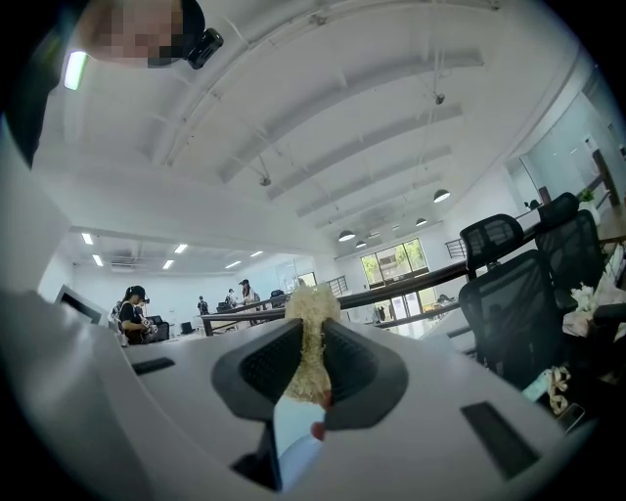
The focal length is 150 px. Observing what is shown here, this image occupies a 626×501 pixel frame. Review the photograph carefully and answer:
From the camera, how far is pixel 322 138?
8.618 feet

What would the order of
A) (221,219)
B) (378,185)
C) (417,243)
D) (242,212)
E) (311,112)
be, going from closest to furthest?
(311,112)
(221,219)
(242,212)
(378,185)
(417,243)

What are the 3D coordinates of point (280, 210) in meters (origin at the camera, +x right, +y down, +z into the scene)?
(-1.034, -1.021, 4.463)

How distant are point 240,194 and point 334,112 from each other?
261.4cm

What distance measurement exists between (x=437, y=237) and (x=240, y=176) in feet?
24.497

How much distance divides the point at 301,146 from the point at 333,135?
0.686m

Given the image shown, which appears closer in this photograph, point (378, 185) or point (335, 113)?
point (335, 113)

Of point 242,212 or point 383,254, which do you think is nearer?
point 242,212

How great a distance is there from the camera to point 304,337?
3.88 inches

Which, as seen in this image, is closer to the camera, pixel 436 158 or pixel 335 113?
pixel 335 113

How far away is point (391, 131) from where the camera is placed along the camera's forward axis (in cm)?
258.3

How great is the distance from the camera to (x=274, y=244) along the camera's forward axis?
12.451 ft

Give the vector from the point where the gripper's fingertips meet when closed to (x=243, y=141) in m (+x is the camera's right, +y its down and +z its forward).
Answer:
(-1.226, -1.846, 2.017)

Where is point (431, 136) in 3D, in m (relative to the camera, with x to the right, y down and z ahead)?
(3.091, -2.792, 2.669)

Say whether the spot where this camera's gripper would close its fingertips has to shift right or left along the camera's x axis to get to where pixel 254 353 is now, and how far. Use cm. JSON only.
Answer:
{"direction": "left", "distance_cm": 1.9}

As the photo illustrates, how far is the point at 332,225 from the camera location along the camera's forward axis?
611.8 cm

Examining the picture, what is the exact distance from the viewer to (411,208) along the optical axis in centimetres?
567.3

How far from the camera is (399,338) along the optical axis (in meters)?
0.064

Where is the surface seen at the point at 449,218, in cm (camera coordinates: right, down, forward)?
(587.7, -106.9, 493.4)

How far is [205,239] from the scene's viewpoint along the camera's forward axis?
2143 mm

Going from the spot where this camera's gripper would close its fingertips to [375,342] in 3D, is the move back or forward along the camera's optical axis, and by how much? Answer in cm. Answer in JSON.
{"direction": "back", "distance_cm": 4.5}

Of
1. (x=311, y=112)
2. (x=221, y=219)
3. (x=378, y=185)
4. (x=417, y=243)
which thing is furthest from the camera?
(x=417, y=243)

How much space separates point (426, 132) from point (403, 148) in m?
0.748

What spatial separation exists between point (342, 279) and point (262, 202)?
189.33 inches

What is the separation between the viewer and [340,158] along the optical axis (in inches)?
122.30

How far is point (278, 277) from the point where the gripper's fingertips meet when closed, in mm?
6051

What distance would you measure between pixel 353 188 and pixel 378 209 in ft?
6.326
